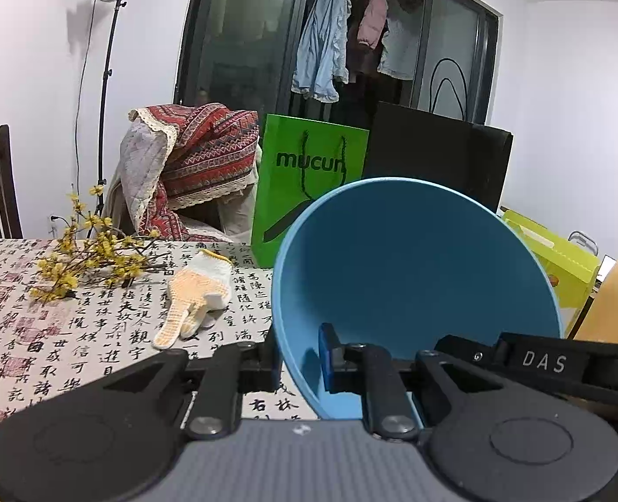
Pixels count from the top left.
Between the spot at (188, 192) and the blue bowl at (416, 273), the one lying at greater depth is the spot at (188, 192).
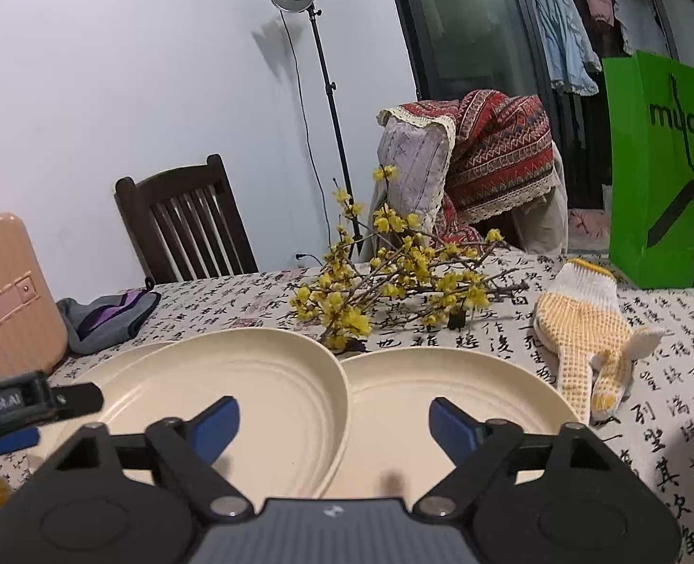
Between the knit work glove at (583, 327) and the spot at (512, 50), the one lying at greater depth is the spot at (512, 50).
